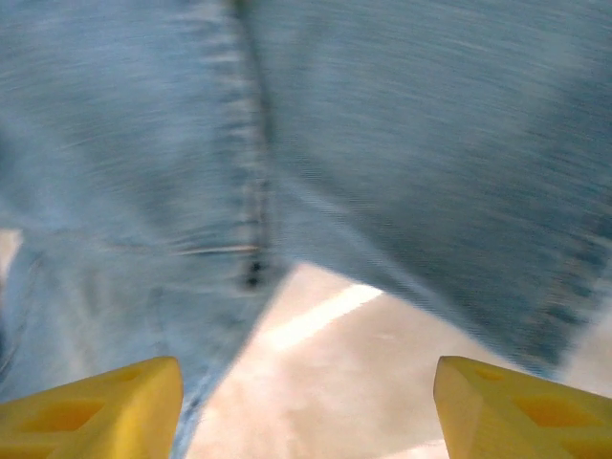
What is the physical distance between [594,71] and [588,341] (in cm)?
9.6

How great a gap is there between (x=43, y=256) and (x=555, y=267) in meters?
0.363

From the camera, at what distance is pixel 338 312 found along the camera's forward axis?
0.187 m

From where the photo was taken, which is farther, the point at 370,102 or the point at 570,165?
the point at 370,102

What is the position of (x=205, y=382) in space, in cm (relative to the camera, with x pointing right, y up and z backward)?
(-6.5, -9.6, -24.1)

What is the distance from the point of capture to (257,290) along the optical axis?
0.209 m

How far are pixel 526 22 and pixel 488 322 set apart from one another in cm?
11.4

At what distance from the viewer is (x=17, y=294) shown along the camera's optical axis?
356mm

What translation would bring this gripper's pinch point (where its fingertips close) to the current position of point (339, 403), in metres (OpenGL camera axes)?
(0.017, -0.052, -0.100)

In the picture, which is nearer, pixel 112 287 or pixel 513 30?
pixel 513 30

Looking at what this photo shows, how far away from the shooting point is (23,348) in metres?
0.365

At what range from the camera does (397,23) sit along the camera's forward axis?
156mm

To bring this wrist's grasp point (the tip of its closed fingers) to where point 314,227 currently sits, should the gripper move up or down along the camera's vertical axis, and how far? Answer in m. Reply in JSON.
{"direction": "up", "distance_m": 0.039}

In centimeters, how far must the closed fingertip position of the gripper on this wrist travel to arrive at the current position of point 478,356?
9.7

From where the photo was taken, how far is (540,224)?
139 millimetres

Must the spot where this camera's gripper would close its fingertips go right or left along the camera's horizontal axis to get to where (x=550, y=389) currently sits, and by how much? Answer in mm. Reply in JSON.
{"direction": "right", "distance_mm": 47}

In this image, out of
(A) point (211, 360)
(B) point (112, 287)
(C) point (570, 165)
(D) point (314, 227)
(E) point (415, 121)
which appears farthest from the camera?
(B) point (112, 287)

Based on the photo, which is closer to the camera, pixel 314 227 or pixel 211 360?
pixel 314 227

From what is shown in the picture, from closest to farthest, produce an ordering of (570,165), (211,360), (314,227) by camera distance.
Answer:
(570,165)
(314,227)
(211,360)

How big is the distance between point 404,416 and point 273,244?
10.5cm

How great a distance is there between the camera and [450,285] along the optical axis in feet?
0.518

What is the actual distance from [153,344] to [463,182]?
22.7 centimetres

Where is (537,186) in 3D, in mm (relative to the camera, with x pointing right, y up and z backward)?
(86, 17, -138)

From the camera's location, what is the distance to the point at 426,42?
15.1 cm

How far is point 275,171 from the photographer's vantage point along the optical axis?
0.194 m

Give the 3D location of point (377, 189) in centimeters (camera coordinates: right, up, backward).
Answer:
(3.2, 2.0, -16.9)

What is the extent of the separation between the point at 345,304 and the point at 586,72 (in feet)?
0.430
